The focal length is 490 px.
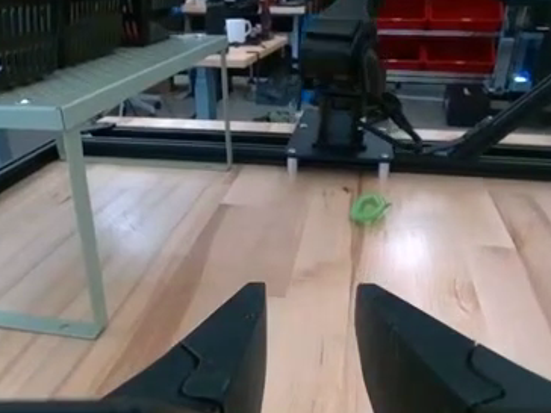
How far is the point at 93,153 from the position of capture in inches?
25.37

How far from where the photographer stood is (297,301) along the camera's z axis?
35.4cm

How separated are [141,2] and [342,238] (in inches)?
11.04

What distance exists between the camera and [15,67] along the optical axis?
299 millimetres

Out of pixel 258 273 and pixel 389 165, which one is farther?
pixel 389 165

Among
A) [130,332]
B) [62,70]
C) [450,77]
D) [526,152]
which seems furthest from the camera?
[450,77]

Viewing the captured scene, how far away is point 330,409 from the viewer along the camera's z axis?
26.5cm

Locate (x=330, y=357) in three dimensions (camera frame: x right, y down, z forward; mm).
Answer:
(34, 94, 301)

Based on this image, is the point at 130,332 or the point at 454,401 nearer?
the point at 454,401

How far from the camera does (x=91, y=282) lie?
302 mm

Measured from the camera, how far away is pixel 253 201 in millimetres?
512

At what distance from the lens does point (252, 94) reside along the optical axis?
8.858ft

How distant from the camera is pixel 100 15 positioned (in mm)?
396

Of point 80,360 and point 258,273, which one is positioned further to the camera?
point 258,273

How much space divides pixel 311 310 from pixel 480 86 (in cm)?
347.4

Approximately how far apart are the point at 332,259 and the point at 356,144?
0.220 m

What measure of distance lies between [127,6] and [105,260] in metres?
0.228

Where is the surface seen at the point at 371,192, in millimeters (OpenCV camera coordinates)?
(103, -14, 530)

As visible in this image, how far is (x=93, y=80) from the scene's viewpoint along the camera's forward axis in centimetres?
32.1

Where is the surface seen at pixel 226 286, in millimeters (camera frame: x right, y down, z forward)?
(-38, 62, 373)

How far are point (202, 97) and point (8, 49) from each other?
191.6cm

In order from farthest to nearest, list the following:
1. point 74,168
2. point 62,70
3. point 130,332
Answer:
point 62,70 > point 130,332 > point 74,168
